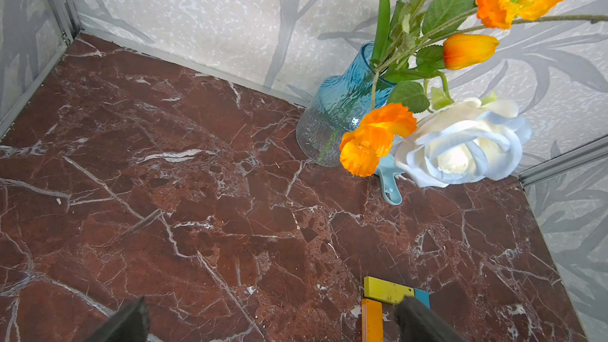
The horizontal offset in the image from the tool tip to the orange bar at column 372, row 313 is fifteen centimetres right.
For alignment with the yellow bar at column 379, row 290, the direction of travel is right.
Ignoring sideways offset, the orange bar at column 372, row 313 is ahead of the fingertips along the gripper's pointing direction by nineteen centimetres.
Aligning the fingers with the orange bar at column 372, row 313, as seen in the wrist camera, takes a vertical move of twenty-seven centimetres down.
